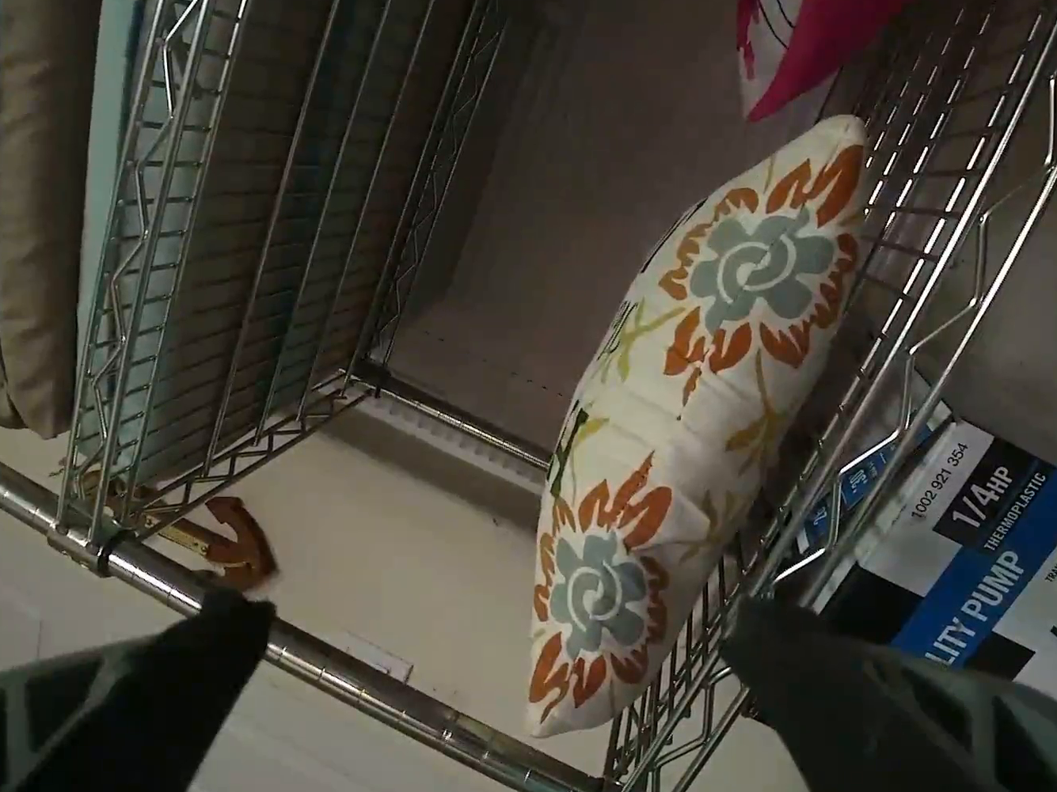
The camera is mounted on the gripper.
How wide is the flowered cushion at 701,372, so I know how far to open the claw? Reply in plain English. 4.1 inches, roughly.
What depth does the camera see the flowered cushion at 701,372 at? Reply in plain English. 14.1 inches.
How much does the flowered cushion at 701,372 measure along its longest side? Reply in plain English. I make the flowered cushion at 701,372 about 12.2 inches.
